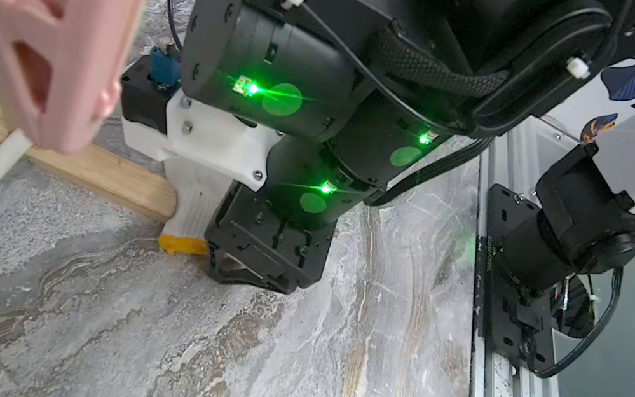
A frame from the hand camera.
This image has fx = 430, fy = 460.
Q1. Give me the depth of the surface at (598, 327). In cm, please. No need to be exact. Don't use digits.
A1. Thirty-eight centimetres

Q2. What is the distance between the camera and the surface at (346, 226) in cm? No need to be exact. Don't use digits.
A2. Forty centimetres

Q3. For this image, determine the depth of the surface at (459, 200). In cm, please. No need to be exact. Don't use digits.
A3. Forty-eight centimetres

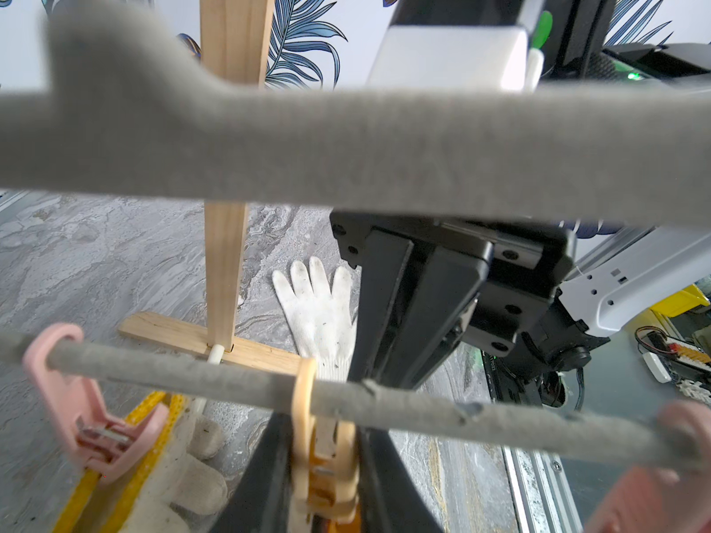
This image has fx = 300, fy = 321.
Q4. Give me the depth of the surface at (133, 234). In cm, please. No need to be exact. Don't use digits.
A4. Forty centimetres

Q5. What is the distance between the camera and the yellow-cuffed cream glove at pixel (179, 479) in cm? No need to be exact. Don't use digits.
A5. Twenty-seven centimetres

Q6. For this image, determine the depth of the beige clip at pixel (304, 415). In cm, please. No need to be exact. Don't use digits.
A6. Eight centimetres

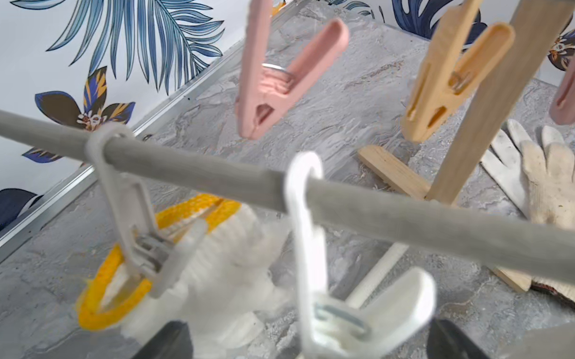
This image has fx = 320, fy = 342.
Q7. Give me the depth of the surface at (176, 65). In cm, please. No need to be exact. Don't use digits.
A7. Fifty centimetres

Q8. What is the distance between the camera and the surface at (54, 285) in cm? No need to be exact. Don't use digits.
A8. Thirty-five centimetres

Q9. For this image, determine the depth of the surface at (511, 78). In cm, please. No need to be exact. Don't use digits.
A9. Twenty centimetres

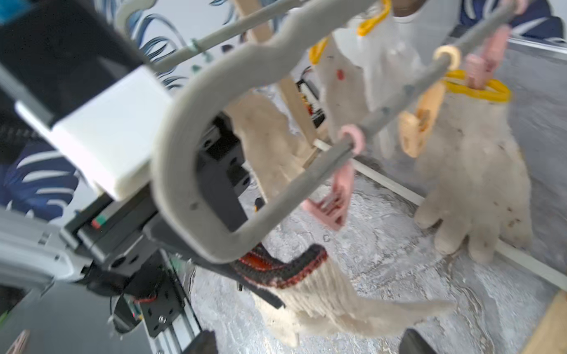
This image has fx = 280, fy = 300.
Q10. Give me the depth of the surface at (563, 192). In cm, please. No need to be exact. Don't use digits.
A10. Thirty-three centimetres

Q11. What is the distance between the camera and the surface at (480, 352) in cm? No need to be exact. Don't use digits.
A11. Twenty-nine centimetres

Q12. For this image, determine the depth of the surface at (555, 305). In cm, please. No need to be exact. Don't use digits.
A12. Twenty-seven centimetres

